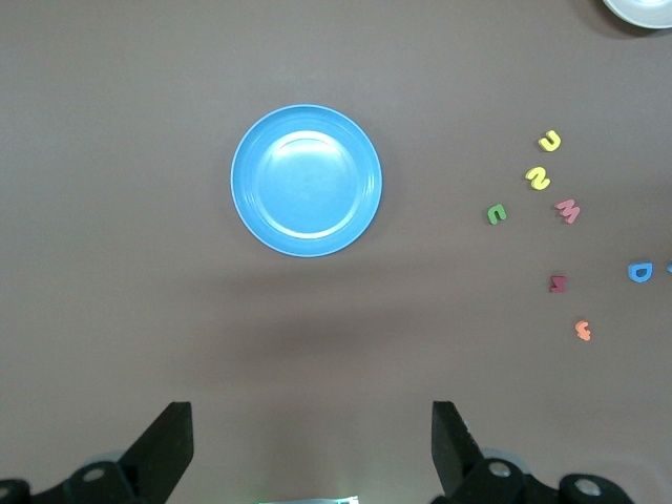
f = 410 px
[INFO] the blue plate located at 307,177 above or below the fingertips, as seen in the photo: above
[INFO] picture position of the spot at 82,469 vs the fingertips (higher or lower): lower
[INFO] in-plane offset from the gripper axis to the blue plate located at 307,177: left: 3.4 centimetres; up: 13.4 centimetres
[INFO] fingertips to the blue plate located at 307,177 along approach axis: 39.6 centimetres
